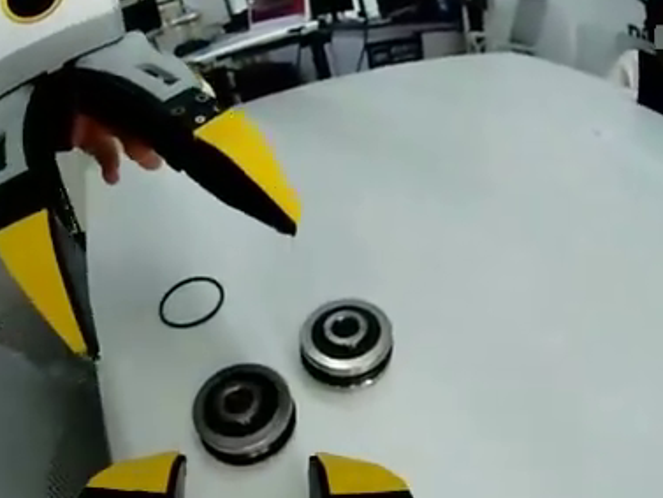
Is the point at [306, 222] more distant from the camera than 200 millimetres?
yes
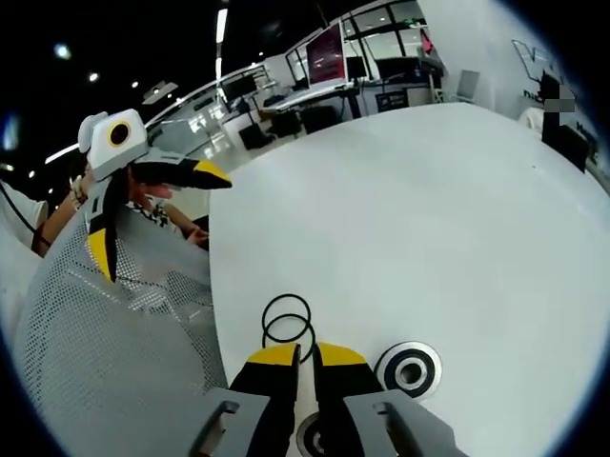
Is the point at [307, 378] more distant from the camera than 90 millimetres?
yes
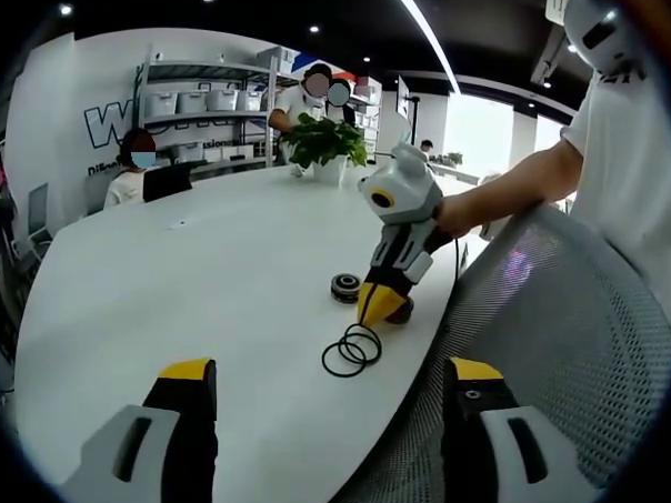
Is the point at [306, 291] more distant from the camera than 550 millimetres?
no
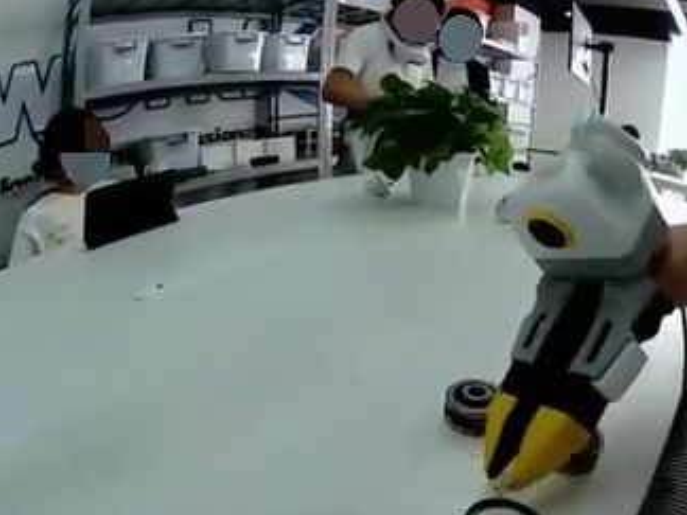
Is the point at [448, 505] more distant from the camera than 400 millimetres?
no
